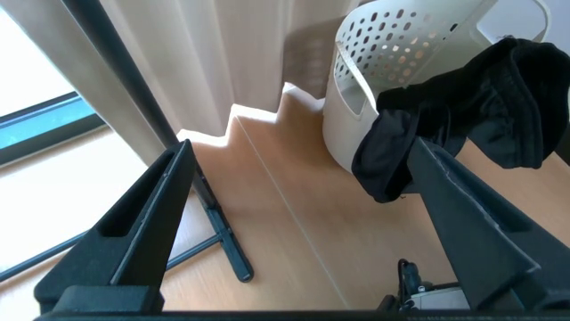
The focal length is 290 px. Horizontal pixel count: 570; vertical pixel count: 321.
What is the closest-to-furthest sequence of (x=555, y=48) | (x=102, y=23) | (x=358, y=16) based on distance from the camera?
(x=102, y=23)
(x=555, y=48)
(x=358, y=16)

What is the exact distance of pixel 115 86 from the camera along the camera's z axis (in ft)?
1.698

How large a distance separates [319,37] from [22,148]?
835mm

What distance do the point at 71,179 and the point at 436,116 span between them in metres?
0.888

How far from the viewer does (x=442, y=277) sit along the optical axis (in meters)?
0.731

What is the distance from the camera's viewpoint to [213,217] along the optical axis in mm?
731

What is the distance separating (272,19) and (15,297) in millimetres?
833

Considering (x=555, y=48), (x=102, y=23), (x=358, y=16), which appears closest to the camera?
(x=102, y=23)

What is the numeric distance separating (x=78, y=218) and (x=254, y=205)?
445 millimetres

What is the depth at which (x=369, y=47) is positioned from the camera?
781mm

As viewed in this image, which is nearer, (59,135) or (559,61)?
(559,61)

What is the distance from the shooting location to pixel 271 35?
1.993 feet

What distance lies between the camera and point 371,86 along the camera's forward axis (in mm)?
912

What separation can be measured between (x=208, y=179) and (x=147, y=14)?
455 millimetres

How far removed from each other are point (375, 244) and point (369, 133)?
373mm

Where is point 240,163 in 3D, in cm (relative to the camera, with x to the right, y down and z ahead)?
(-11.9, 0.9, 83.4)

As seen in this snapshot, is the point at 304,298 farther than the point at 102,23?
Yes

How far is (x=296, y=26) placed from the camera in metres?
0.709

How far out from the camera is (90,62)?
0.451 metres

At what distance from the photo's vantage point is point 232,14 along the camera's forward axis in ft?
1.901

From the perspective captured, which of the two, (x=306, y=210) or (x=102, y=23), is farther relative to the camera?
(x=306, y=210)

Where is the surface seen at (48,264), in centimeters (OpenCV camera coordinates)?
(-56.3, 25.1, 69.2)

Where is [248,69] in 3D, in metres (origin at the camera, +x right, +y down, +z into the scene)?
(-0.083, -0.223, 0.719)
